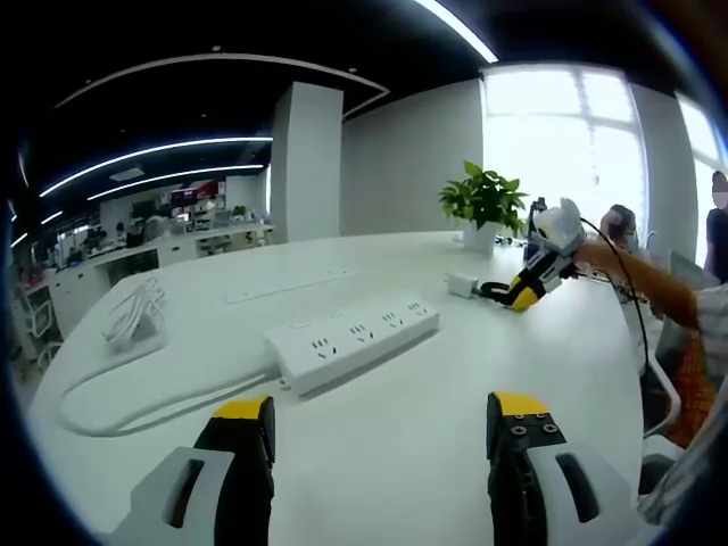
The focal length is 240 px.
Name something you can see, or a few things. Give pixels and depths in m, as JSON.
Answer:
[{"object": "charger", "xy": [461, 286], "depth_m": 0.422}, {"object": "round white desk", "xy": [398, 454], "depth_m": 0.137}, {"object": "flat white cover strip", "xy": [290, 286], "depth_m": 0.462}, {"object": "white power strip", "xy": [353, 336], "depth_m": 0.237}, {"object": "potted plant", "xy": [484, 203], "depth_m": 0.803}]

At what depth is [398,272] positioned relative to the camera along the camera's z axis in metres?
0.567

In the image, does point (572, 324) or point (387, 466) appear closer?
point (387, 466)

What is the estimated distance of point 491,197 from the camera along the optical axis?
2.610ft

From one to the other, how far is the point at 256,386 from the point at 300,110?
323.2 cm

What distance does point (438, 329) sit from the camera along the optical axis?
1.020ft

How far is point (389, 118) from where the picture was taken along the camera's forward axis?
8.643ft

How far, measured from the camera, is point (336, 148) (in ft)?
9.290

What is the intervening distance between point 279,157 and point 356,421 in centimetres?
326.7

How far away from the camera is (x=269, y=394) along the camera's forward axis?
18.6 cm

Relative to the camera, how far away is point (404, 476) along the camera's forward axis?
0.119 meters

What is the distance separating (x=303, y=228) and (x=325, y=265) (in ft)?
8.118

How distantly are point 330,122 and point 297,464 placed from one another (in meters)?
3.443

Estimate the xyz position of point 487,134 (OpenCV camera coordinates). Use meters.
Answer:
(1.152, -1.536, 1.911)

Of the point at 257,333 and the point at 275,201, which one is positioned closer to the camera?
the point at 257,333

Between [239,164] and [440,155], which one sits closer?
[440,155]

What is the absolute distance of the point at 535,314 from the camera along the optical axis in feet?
1.134

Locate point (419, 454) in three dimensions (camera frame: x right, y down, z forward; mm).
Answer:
(31, 118, 136)
